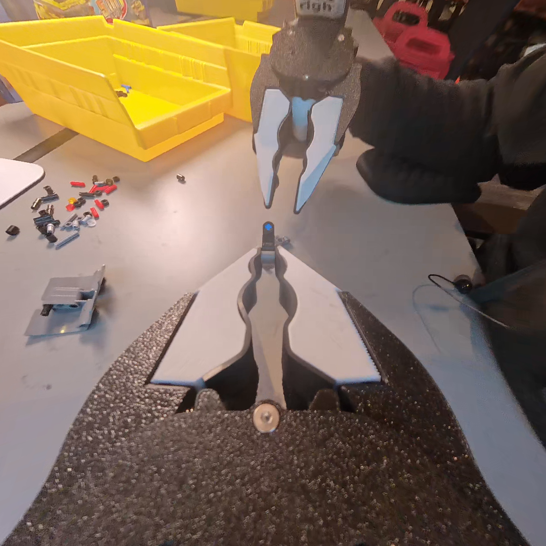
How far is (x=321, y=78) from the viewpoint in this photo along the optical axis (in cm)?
19.6

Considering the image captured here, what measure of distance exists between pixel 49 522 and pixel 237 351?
4.6 cm

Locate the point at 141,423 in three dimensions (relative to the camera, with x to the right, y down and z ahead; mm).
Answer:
(-31, 36, 55)

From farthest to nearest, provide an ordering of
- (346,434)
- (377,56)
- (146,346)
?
(377,56), (146,346), (346,434)

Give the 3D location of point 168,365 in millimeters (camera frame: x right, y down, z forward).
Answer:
(-31, 27, 68)

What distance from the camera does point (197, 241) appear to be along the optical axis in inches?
9.97

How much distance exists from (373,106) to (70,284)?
1.276ft

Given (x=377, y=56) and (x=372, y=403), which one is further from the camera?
(x=377, y=56)

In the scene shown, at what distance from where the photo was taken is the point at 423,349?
7.79 inches

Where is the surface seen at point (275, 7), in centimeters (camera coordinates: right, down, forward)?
(0.8, -100.3, 86.6)

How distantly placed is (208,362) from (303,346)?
0.098 feet

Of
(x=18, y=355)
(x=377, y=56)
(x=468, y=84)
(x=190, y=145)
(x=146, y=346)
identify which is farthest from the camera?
(x=377, y=56)

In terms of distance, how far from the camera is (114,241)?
0.244 m

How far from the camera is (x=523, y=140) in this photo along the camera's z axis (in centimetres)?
24.7

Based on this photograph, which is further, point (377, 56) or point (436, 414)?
point (377, 56)

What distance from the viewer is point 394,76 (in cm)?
26.9

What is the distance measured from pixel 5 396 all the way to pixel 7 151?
1.193ft

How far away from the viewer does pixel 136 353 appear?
7.1 centimetres

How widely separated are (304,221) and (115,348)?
0.755 ft

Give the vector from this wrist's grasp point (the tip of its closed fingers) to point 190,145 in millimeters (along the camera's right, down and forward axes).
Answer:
(-135, -195, 223)

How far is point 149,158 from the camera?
0.335 m

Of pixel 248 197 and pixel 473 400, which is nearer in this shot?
pixel 473 400

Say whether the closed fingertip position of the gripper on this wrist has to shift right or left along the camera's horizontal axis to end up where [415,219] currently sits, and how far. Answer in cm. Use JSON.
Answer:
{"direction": "right", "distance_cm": 18.8}

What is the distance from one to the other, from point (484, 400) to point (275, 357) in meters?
0.164

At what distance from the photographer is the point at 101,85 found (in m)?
0.255

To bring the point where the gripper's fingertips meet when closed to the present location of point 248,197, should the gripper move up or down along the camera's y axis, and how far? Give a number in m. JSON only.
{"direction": "up", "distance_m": 0.086}

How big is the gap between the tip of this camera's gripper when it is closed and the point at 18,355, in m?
0.207
